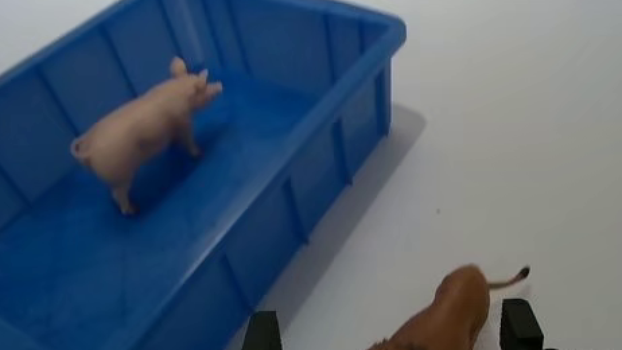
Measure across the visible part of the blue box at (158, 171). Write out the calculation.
True span ≈ 18.0 cm
Edges: (17, 66), (285, 267)
Apparent span = √((285 − 17)² + (267 − 66)²) = 335 px
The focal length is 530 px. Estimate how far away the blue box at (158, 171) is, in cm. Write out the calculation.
Distance = focal length × true span ÷ apparent span = 530 × 18.0 ÷ 335 = 28.5 cm
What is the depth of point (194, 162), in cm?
32.7
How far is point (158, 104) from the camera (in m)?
0.30
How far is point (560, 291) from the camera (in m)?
0.26
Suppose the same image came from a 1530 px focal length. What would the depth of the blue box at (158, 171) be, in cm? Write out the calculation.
Distance = focal length × true span ÷ apparent span = 1530 × 18.0 ÷ 335 = 82.2 cm
